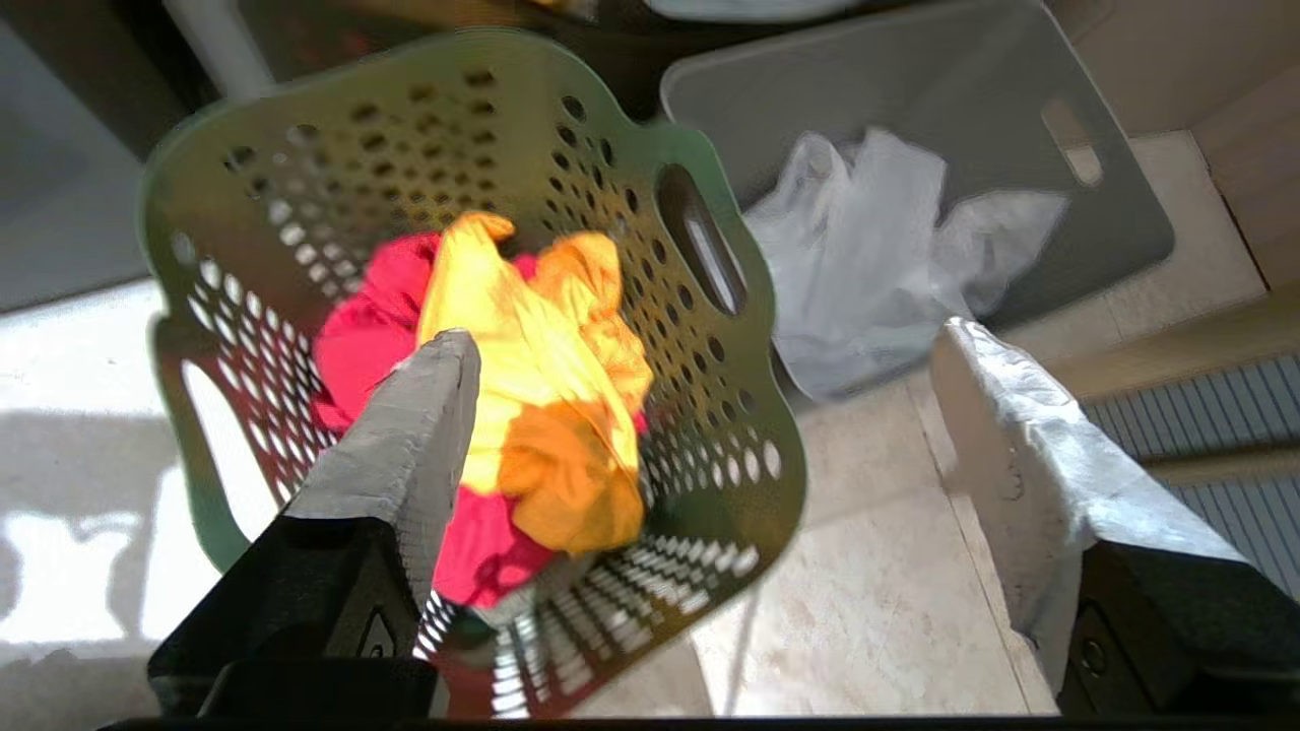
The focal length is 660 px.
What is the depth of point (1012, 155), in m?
0.624
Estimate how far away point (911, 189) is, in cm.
60.9
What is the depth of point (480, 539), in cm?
50.1
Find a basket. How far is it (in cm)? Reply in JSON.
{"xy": [467, 123], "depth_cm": 47.4}
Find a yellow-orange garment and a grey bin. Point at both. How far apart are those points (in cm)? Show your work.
Yellow-orange garment: at (566, 377), depth ≈ 50.4 cm
Grey bin: at (950, 72), depth ≈ 60.8 cm
Offset across the image ≈ 44.4 cm
Depth offset = 60.8 - 50.4 = 10.4 cm
Total distance = √(offset across the image² + depth offset²) = √(44.4² + 10.4²) = 45.6 cm
